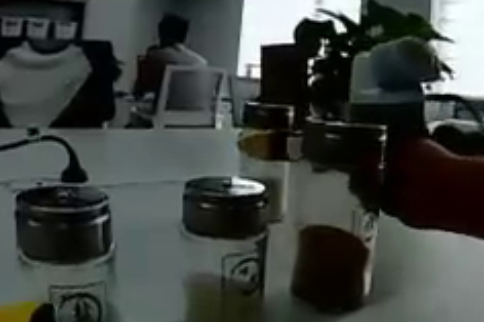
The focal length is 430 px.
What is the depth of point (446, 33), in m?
2.597
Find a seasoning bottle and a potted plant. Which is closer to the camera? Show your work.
Seasoning bottle: at (224, 208), depth: about 20.1 cm
Potted plant: at (333, 37), depth: about 98.8 cm
Depths: 20.1 < 98.8
Closer to the camera: seasoning bottle
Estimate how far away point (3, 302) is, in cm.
20.3
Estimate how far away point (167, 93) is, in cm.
255.6
